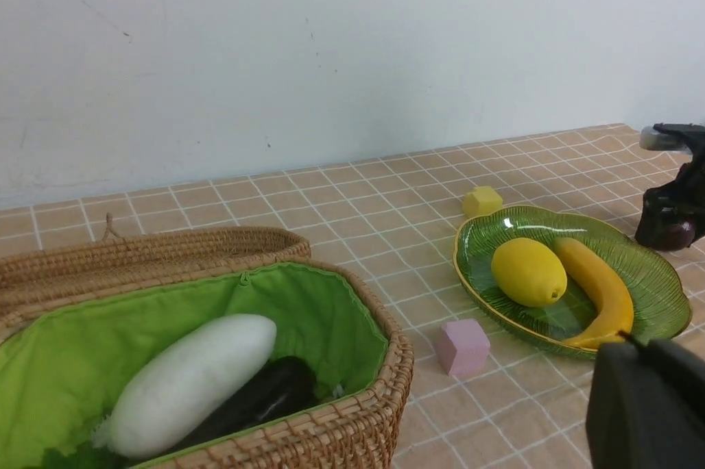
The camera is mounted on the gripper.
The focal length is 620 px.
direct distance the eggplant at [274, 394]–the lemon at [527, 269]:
295 millimeters
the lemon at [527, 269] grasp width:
79 millimeters
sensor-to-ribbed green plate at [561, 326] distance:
649 millimeters
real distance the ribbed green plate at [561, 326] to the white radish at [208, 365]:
375 millimeters
